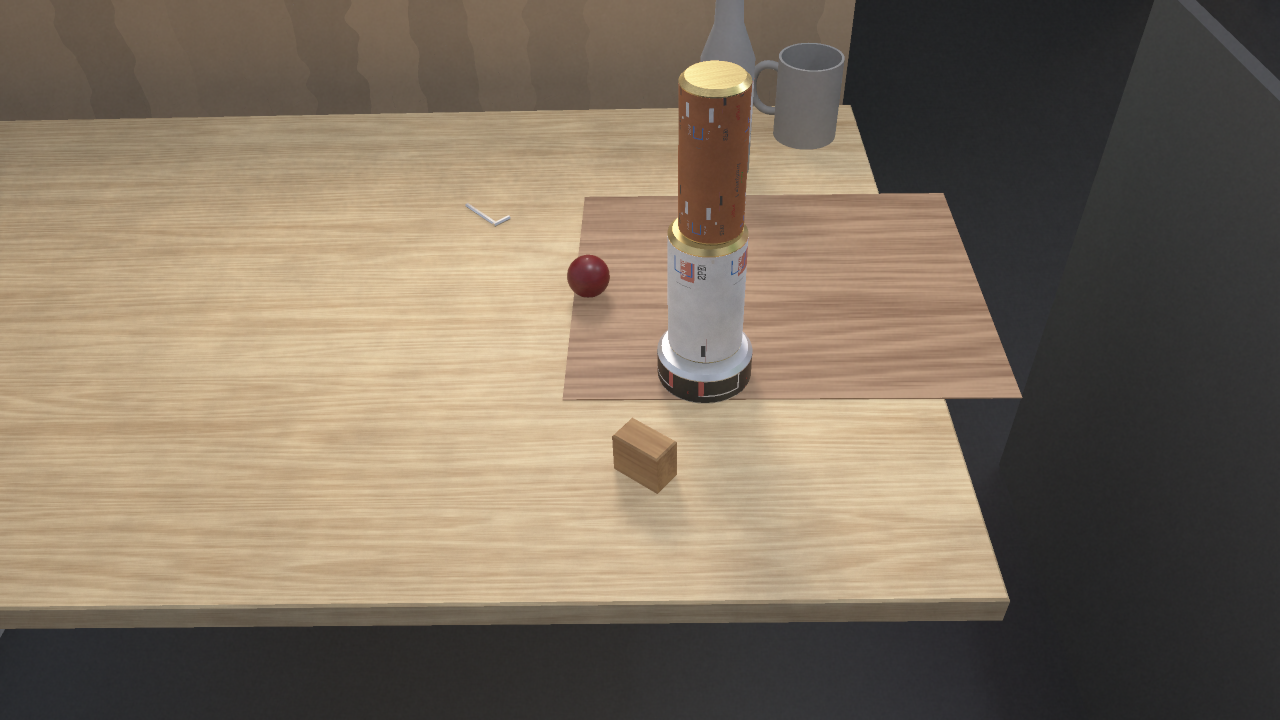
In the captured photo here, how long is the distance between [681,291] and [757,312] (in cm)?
17.3

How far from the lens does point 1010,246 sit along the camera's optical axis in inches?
88.12

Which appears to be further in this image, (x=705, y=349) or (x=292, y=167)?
(x=292, y=167)

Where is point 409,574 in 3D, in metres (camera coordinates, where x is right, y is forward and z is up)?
(-0.175, 0.739, -0.163)

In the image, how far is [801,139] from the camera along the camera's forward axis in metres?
1.178

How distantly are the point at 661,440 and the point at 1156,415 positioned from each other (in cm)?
74.2

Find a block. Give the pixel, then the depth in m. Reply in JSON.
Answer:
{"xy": [645, 455], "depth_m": 0.769}

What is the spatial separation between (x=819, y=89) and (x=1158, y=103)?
1.378 feet

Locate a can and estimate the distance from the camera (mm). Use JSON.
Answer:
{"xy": [705, 296], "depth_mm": 797}

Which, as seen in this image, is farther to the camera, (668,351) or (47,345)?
(47,345)

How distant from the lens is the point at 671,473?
0.795 metres

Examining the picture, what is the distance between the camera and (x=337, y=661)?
149.1 cm

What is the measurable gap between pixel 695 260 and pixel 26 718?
1303 millimetres

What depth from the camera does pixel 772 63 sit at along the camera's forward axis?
45.93 inches

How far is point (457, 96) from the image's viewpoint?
1.373 metres

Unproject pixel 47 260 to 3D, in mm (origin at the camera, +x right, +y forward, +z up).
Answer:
(-639, 1053, 107)

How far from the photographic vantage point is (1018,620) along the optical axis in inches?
59.67

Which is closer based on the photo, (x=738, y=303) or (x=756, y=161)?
(x=738, y=303)

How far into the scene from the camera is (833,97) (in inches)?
45.29
